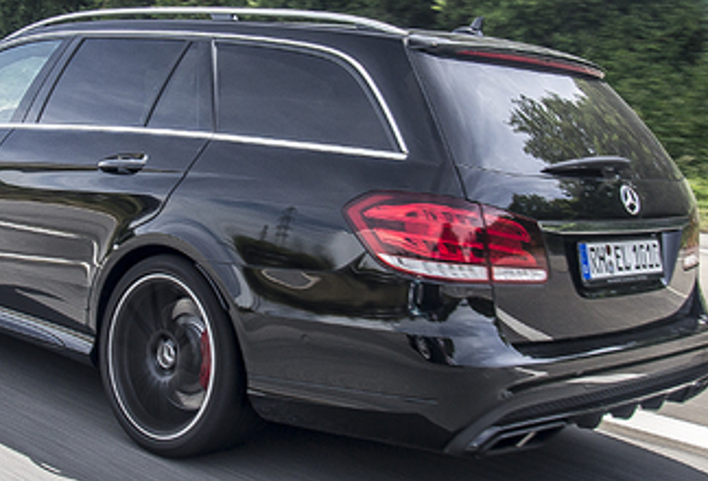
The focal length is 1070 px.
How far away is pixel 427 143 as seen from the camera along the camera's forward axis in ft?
11.2

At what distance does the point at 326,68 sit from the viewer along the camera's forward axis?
3.73 metres

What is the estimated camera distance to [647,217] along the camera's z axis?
3.82 metres

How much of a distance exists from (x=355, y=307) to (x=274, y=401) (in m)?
0.46

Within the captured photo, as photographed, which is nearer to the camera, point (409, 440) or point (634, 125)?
point (409, 440)

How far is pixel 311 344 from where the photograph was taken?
3423 millimetres

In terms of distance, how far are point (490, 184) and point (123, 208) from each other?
1431 mm

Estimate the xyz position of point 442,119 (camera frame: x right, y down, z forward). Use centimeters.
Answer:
(28, -39, 345)

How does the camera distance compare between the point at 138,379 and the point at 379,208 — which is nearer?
the point at 379,208

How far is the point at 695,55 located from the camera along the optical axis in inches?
628

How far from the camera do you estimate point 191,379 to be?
151 inches

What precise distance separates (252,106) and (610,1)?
1393 cm

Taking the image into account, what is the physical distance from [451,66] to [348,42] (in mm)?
370

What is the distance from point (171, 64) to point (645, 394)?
2134 mm

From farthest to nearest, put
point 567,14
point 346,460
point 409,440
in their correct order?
point 567,14 > point 346,460 > point 409,440

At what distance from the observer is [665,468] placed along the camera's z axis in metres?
4.06

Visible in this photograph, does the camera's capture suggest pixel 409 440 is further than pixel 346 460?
No

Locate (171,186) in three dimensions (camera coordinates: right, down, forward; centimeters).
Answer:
(-67, -19, 387)

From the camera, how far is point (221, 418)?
3.68 metres

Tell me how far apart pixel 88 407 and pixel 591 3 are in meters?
13.9

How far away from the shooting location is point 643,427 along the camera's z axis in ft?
14.7

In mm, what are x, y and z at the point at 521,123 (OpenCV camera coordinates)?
(558, -395, 3640)

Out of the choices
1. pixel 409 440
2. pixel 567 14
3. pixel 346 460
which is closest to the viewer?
pixel 409 440
